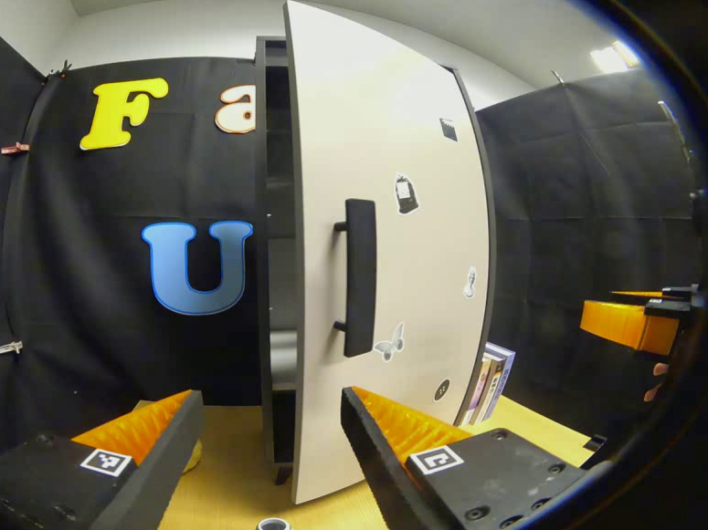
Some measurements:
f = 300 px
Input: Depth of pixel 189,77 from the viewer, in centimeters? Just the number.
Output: 67.3
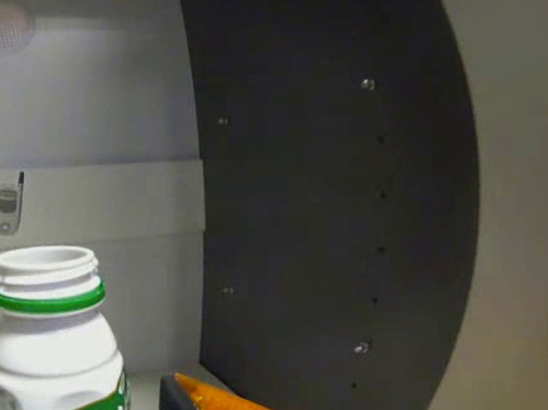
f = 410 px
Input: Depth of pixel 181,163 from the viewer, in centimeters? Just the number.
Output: 34.8
